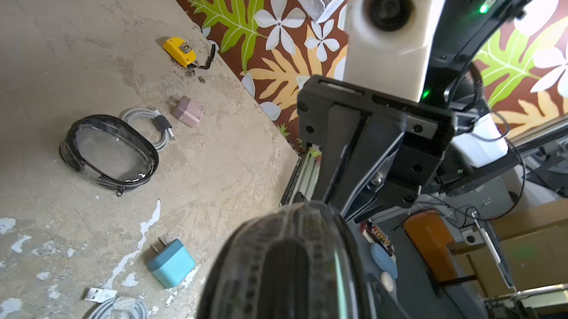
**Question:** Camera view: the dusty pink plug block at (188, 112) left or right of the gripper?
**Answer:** left

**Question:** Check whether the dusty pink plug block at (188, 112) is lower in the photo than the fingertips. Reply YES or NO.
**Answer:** NO

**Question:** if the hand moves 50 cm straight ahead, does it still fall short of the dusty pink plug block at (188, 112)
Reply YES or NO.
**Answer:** NO

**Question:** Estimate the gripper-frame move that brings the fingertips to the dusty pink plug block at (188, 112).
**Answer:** 22.3 cm to the left, 3.3 cm down, 36.6 cm forward

